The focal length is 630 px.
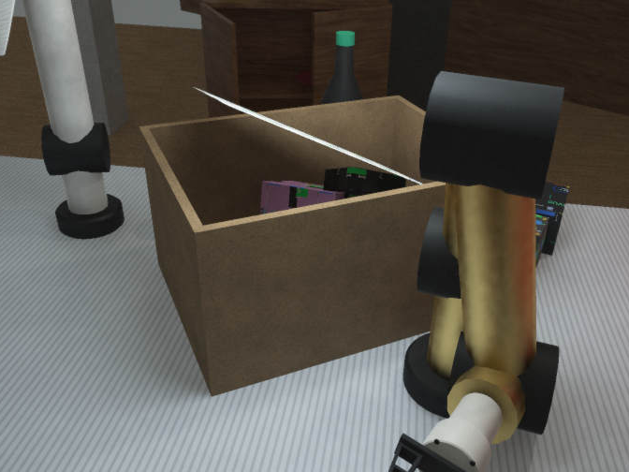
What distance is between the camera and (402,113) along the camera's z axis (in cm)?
97.4

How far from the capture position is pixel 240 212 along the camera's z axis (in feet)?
3.181

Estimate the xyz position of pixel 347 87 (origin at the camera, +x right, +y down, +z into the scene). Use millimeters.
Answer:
(54, -242, 1022)

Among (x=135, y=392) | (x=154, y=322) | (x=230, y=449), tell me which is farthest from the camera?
(x=154, y=322)

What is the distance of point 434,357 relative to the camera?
2.328ft

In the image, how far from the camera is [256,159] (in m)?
0.937

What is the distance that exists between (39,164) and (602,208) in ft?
3.559

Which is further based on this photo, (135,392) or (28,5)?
(28,5)

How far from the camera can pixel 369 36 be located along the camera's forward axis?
6.703 feet

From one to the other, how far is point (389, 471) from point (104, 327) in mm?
473

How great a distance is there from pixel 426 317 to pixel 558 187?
1.284 feet

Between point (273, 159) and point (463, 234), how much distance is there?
0.447 metres

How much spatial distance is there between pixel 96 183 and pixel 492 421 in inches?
28.20

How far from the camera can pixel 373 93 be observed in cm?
215.9

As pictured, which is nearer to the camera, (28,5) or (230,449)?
(230,449)

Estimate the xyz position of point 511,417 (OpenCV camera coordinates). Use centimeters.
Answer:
(19.1, 17.6, 59.9)

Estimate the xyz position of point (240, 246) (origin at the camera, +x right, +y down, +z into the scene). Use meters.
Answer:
(-0.076, 0.011, 0.649)

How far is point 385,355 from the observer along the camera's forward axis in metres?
0.794

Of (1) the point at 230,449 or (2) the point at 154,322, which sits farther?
(2) the point at 154,322

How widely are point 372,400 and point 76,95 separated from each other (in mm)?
604

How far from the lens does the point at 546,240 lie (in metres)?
0.991

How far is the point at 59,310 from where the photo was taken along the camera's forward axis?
34.31 inches

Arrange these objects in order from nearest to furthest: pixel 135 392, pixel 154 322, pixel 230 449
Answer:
pixel 230 449, pixel 135 392, pixel 154 322
